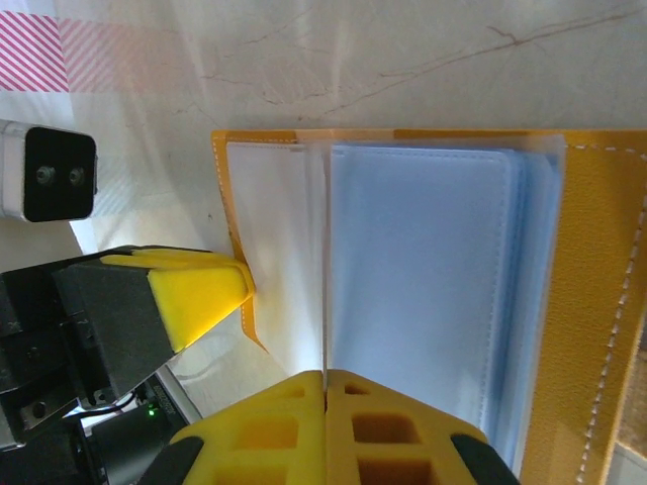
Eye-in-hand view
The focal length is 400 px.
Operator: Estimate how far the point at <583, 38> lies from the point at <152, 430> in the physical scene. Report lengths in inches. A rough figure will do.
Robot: 16
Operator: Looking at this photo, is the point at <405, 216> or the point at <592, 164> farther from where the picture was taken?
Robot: point at <405, 216>
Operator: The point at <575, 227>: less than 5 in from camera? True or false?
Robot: True
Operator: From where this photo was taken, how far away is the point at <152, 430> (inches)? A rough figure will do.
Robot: 14
